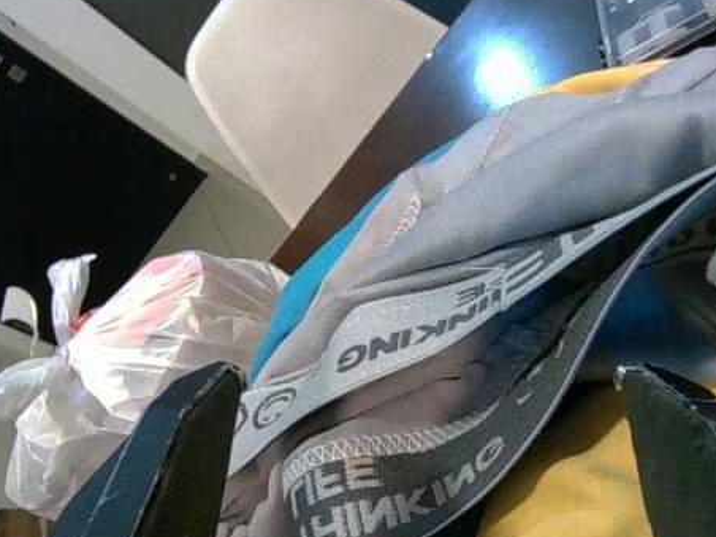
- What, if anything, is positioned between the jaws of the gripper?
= Grey fabric with a lettered elastic band lies between the separated jaws, although it is not clear whether they are gripping it.
- From where this photo was taken, how far away is the surface at (336, 311)? Use metres. Just the number.
= 0.212
- Checking: how far is the surface at (493, 64) from the grey waistband at (499, 387)? Use metres. Just the number.
= 0.358
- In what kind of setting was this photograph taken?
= An indoor room.
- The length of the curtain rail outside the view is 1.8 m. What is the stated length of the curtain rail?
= 1.8 m
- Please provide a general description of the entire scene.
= A grey garment with a lettered elastic band fills much of the view, with teal and yellow fabric beside it and two dark gripper jaws at the lower edge. To the left is a knotted, translucent white plastic bag with something pinkish-red inside. A pale, smooth panel resembling part of a chair and a dark, glossy surface reflecting a bright light appear behind them.
- Range to the grey waistband at (499, 387)? Use metres. Just the number.
= 0.157
- Along the viewing direction, how far away is the surface at (531, 260)? Use metres. Just the number.
= 0.155
